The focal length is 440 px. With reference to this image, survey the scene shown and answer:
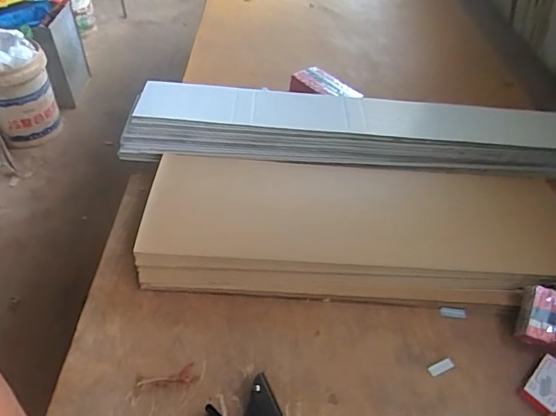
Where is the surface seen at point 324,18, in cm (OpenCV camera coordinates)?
(12.8, -52.5, 121.7)

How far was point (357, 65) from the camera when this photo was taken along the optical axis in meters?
1.054

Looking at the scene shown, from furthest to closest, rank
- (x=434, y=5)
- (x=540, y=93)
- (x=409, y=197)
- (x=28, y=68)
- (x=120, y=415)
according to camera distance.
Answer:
(x=28, y=68), (x=434, y=5), (x=540, y=93), (x=409, y=197), (x=120, y=415)

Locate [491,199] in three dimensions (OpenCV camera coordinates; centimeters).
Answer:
(34.3, -1.3, 70.6)

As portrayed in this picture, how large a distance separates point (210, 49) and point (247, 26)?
0.175 meters

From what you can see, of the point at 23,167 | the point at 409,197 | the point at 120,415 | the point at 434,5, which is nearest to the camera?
the point at 120,415

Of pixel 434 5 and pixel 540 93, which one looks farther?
pixel 434 5

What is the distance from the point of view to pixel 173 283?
58.3 cm

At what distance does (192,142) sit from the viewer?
747 millimetres

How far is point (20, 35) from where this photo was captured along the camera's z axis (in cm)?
159.0

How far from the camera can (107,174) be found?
1.638 m

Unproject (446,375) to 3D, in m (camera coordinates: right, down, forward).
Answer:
(0.210, 0.208, 0.546)

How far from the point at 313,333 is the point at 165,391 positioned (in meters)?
0.194

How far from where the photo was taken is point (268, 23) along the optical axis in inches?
46.68

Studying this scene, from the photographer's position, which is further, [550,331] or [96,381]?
[550,331]

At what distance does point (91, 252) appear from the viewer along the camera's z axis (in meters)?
1.497

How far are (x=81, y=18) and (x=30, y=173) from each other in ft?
3.068

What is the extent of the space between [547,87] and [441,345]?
36.60 inches

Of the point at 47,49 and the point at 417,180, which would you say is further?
the point at 47,49

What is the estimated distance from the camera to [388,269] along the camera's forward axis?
597 mm

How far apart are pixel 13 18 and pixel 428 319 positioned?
1.902m

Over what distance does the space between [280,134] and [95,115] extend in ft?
5.006

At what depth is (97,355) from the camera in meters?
0.522
